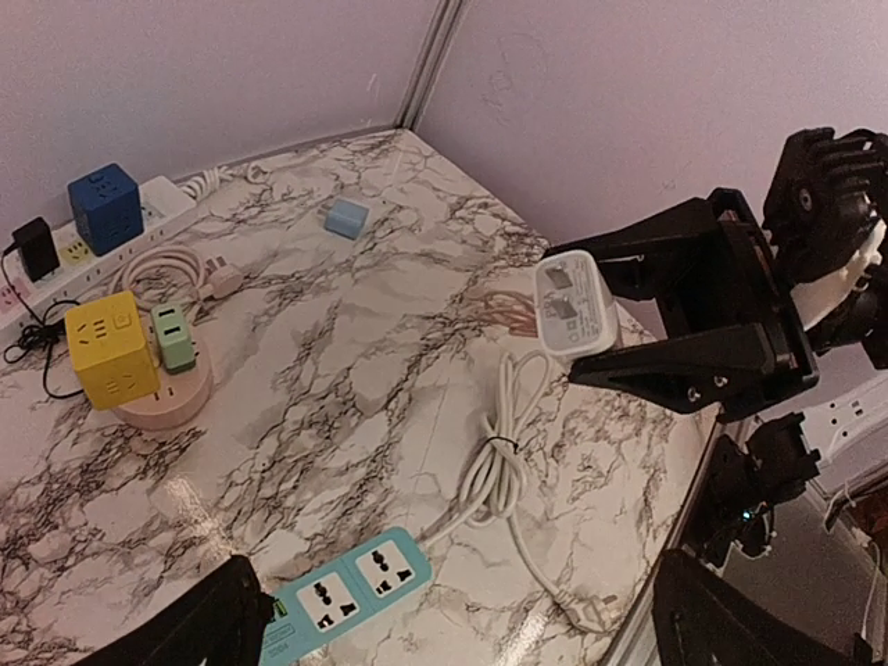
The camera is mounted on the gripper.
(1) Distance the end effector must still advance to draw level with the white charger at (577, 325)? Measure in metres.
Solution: 0.096 m more.
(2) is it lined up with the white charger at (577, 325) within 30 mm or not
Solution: nope
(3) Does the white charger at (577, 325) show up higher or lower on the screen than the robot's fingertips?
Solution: In the frame, the white charger at (577, 325) appears higher than the robot's fingertips.
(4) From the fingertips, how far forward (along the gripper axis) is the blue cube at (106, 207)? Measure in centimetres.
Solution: Roughly 29.7 cm ahead of the tips.
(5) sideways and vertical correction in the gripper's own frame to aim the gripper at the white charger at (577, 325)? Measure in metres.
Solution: Move 0.045 m right and 0.022 m up.
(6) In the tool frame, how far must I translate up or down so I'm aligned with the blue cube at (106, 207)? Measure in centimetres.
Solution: You'd move 5.9 cm up.
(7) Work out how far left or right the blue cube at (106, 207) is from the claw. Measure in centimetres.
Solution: My estimate is 32.2 cm left.
